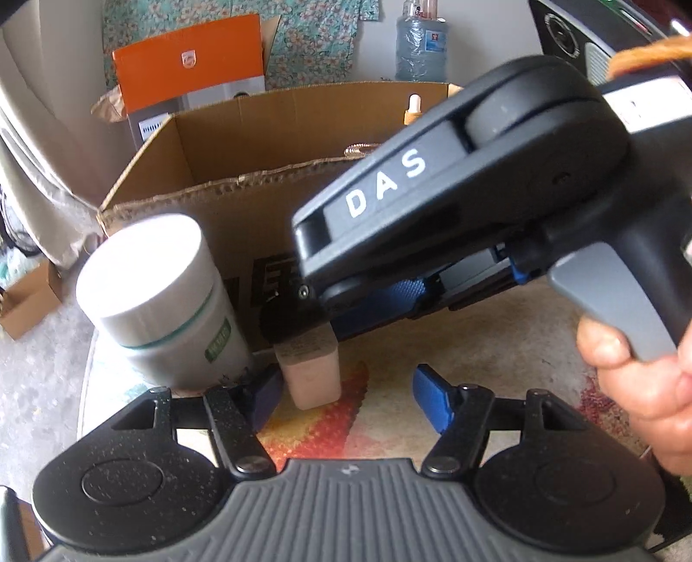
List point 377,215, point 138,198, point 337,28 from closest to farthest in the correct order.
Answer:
point 377,215 < point 138,198 < point 337,28

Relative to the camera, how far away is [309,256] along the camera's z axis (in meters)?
0.09

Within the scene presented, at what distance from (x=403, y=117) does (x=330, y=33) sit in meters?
1.42

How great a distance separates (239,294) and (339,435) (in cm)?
9.3

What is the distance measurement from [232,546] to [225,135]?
13.51 inches

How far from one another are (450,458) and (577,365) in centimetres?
18.6

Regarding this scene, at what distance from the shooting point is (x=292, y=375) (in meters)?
0.14

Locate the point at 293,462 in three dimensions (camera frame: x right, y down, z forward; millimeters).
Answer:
(-12, 35, 61)

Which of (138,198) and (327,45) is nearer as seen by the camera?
(138,198)

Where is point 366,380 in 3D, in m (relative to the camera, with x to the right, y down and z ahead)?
(0.011, 0.050, 0.187)

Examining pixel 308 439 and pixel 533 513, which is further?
pixel 308 439

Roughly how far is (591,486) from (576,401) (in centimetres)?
15.9

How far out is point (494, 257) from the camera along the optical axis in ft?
0.44

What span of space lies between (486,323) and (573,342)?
0.245 ft

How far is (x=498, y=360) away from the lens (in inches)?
7.54

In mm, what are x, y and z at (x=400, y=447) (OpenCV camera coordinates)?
(28, 80, 156)

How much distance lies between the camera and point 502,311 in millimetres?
222

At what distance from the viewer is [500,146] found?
0.185 feet

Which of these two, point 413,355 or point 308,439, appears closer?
point 308,439

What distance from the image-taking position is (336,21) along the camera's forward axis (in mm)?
1168

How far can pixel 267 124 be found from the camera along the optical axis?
0.975 ft

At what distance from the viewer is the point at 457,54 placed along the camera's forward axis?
1389mm

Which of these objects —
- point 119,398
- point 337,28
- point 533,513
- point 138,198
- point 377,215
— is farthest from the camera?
point 337,28
